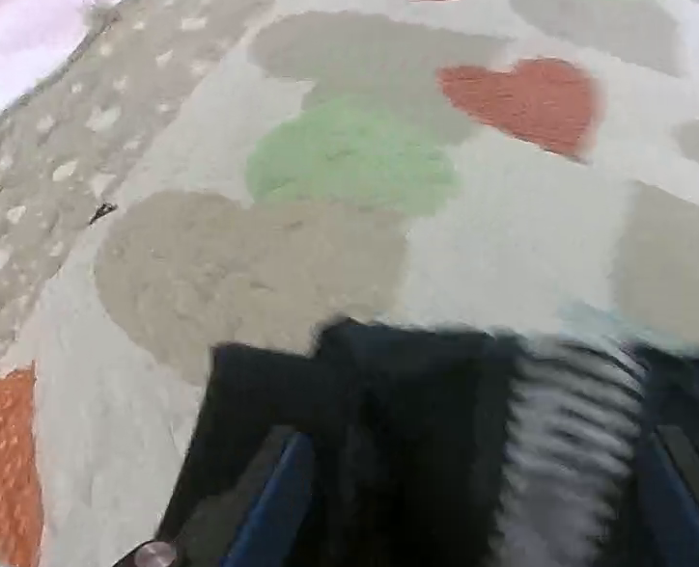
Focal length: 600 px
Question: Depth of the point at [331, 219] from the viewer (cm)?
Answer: Approximately 24.6 cm

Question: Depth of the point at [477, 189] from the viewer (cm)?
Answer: Approximately 25.7 cm

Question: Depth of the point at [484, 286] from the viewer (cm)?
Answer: Approximately 22.5 cm

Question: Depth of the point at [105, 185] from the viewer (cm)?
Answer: Approximately 26.0 cm

